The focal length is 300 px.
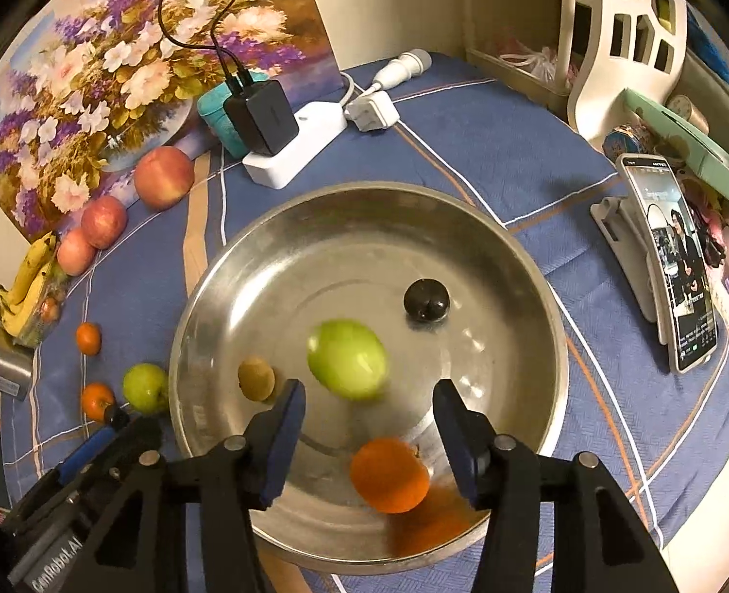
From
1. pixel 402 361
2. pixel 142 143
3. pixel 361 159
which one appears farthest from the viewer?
pixel 142 143

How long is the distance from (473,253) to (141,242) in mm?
349

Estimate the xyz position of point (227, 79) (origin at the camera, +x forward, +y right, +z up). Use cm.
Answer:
(18.0, -11.4, 18.2)

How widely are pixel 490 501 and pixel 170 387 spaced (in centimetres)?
18.4

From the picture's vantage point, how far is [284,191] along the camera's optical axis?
0.260m

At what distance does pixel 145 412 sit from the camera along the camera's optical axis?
0.161m

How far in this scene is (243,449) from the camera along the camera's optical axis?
0.226ft

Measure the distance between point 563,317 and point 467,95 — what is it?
294mm

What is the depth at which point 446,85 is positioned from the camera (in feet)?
1.021

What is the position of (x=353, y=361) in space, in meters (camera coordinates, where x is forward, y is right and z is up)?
(0.145, -0.006, -0.032)

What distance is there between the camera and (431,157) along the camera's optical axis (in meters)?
0.244

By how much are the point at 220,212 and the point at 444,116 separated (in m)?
0.253

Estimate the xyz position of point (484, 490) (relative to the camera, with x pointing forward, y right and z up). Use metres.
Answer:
(0.059, 0.030, -0.048)

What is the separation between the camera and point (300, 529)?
0.394ft

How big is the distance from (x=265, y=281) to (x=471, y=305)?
143 mm

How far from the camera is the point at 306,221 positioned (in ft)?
0.673

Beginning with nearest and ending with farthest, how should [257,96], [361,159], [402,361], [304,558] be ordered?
[304,558] < [402,361] < [257,96] < [361,159]

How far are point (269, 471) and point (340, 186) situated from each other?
7.12 inches

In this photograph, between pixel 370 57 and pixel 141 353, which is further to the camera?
pixel 370 57

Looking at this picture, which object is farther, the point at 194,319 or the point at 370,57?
the point at 370,57

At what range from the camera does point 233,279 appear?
0.198m

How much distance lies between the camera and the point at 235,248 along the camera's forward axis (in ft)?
0.639

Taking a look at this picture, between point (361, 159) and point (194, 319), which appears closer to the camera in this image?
point (194, 319)
